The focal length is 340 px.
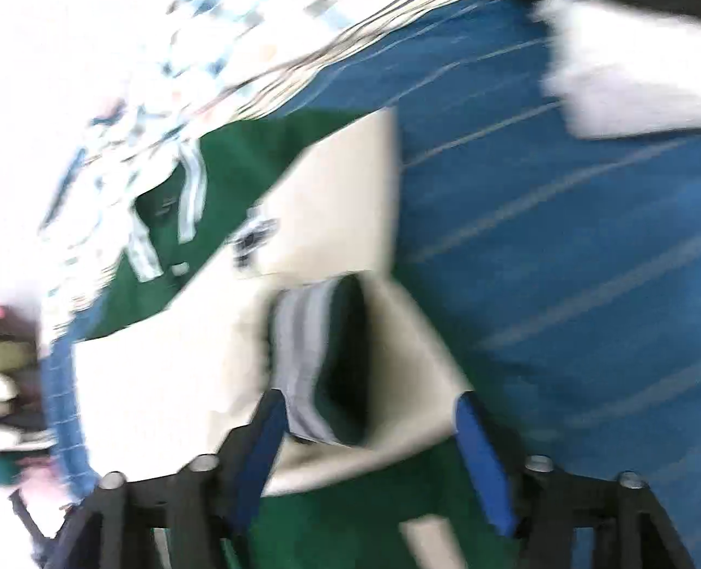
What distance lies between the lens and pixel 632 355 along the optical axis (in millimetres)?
111

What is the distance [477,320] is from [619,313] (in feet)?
0.23

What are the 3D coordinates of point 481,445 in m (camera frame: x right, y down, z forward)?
(0.037, 0.045, 0.082)

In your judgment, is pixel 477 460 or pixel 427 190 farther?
pixel 427 190

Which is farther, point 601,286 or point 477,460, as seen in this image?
point 601,286

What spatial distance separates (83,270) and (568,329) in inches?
24.52

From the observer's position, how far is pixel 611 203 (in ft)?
0.42

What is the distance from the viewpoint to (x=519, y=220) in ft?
0.50

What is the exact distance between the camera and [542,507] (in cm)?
5.3

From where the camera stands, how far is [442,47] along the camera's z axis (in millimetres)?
198

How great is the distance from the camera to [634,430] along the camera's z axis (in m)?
0.10

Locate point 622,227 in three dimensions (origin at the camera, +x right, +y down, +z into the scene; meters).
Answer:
(0.131, -0.031, 0.123)

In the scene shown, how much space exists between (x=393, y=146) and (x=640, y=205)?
0.15 metres

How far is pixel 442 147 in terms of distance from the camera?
18.3 cm

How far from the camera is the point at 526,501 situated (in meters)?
0.06

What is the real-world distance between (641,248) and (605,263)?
2.3cm

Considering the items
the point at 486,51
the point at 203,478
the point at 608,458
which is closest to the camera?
the point at 203,478

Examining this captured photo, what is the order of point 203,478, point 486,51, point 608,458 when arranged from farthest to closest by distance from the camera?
point 486,51 → point 608,458 → point 203,478

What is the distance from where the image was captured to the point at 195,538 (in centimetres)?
4.7

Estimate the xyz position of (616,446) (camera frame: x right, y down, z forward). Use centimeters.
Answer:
(12.3, 7.4, 10.6)

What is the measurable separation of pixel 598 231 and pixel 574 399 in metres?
0.08

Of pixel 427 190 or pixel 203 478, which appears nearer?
pixel 203 478

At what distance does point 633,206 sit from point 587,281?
51 mm
